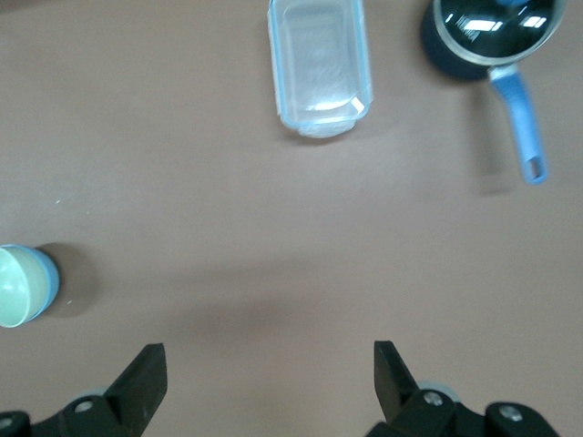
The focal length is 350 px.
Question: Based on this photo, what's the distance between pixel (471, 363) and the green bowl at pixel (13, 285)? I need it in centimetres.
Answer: 77.7 centimetres

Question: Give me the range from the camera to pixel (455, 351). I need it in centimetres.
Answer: 59.7 centimetres

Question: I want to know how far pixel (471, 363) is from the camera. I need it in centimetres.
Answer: 59.7 centimetres

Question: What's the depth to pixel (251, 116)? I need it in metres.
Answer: 0.594 metres

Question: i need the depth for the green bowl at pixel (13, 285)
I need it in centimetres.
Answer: 57.4 centimetres

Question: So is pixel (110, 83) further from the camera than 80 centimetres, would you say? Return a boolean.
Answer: false

